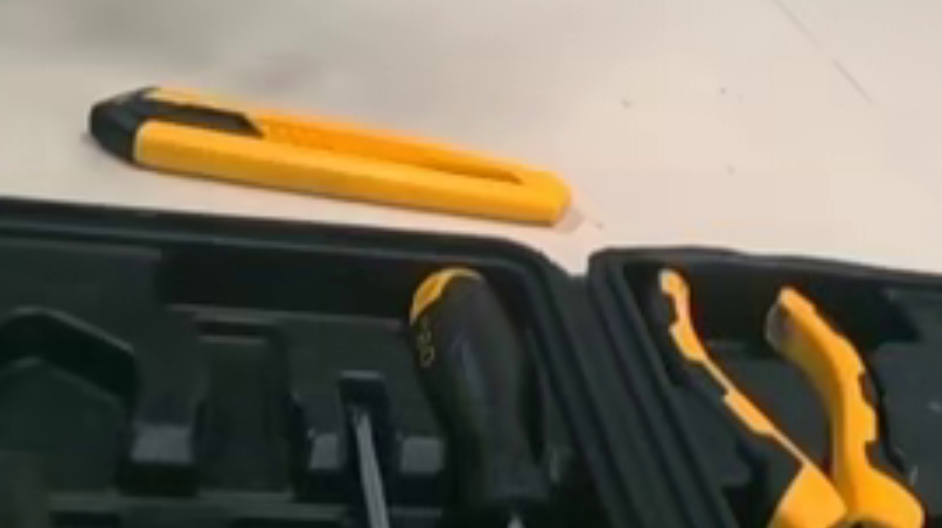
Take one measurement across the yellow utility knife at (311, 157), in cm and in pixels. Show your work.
True span ≈ 14.0 cm
Edge pixels: (93, 115), (564, 206)
Span in pixels = sqrt((564 - 93)^2 + (206 - 115)^2) = 480 px
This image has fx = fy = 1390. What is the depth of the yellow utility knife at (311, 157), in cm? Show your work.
Distance = focal length * true span / span in pixels = 1390 * 14.0 / 480 = 40.5 cm
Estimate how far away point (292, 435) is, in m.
0.292
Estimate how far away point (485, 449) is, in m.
0.287
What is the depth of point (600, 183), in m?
0.444
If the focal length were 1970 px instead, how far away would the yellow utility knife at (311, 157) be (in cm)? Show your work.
Distance = focal length * true span / span in pixels = 1970 * 14.0 / 480 = 57.5 cm
